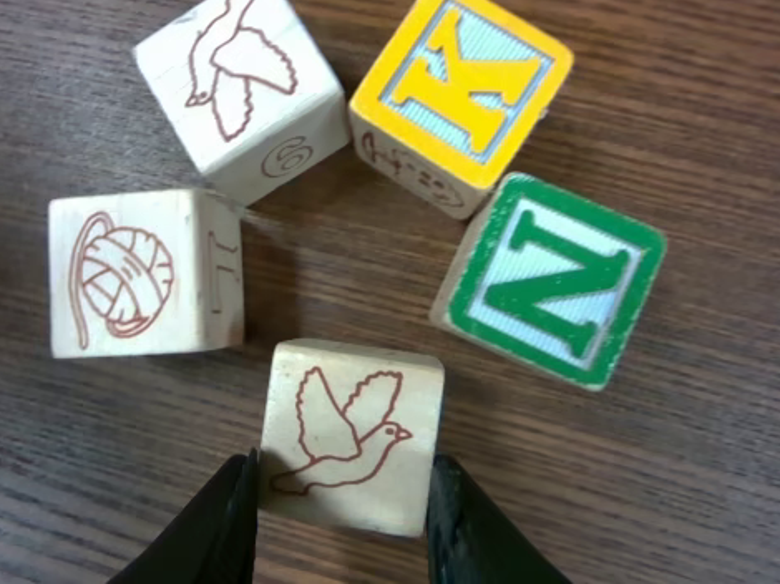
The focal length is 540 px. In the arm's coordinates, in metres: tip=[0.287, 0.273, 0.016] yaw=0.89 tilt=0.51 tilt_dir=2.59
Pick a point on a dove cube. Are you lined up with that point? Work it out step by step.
Dove cube: at (233, 63)
Spot straight below the gripper: (342, 482)
Gap right in the picture ≈ -0.021 m
Gap up in the picture ≈ 0.075 m
Picture right, in the arm's axes = (cos(yaw), sin(yaw)) = (cos(0.89), sin(0.89)) = (0.629, 0.777)
Picture up, in the arm's axes = (-sin(yaw), cos(yaw)) = (-0.777, 0.629)
Move = gap right * picture right + gap up * picture up = -0.021 * (0.629, 0.777) + 0.075 * (-0.777, 0.629) = (-0.071, 0.031) m
Goal = tip + move = (0.287, 0.273) + (-0.071, 0.031) = (0.216, 0.304) m
Length of the move = sqrt((-0.071)^2 + 0.031^2) = 0.077 m
Lined up (within 0.02 m)? 0.077 >= 0.02, so no
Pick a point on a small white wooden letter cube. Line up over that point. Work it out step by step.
Small white wooden letter cube: at (354, 394)
Spot straight below the gripper: (342, 482)
Gap right in the picture ≈ 0.002 m
Gap up in the picture ≈ 0.016 m
Picture right, in the arm's axes = (cos(yaw), sin(yaw)) = (cos(0.89), sin(0.89)) = (0.629, 0.777)
Picture up, in the arm's axes = (-sin(yaw), cos(yaw)) = (-0.777, 0.629)
Move = gap right * picture right + gap up * picture up = 0.002 * (0.629, 0.777) + 0.016 * (-0.777, 0.629) = (-0.011, 0.012) m
Goal = tip + move = (0.287, 0.273) + (-0.011, 0.012) = (0.276, 0.285) m
Length of the move = sqrt((-0.011)^2 + 0.012^2) = 0.016 m
Lined up before moving (within 0.02 m)? 0.016 < 0.02, so yes
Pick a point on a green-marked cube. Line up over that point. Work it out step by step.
Green-marked cube: at (541, 296)
Spot straight below the gripper: (342, 482)
Gap right in the picture ≈ 0.034 m
Gap up in the picture ≈ 0.033 m
Picture right, in the arm's axes = (cos(yaw), sin(yaw)) = (cos(0.89), sin(0.89)) = (0.629, 0.777)
Picture up, in the arm's axes = (-sin(yaw), cos(yaw)) = (-0.777, 0.629)
Move = gap right * picture right + gap up * picture up = 0.034 * (0.629, 0.777) + 0.033 * (-0.777, 0.629) = (-0.004, 0.047) m
Goal = tip + move = (0.287, 0.273) + (-0.004, 0.047) = (0.283, 0.320) m
Length of the move = sqrt((-0.004)^2 + 0.047^2) = 0.047 m
Lined up before moving (within 0.02 m)? 0.047 >= 0.02, so no
